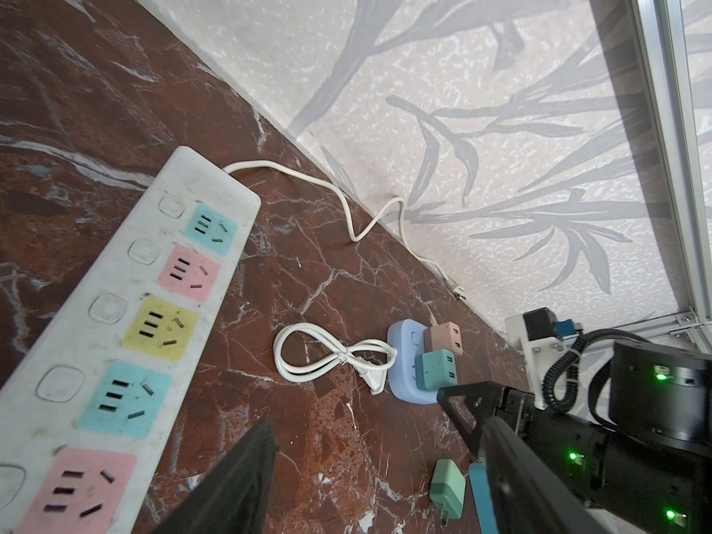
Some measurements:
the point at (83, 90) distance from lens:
10 in
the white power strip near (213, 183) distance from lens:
11 in
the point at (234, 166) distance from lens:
13 in
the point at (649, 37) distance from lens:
11 in
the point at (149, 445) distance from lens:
7 in
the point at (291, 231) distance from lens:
14 in
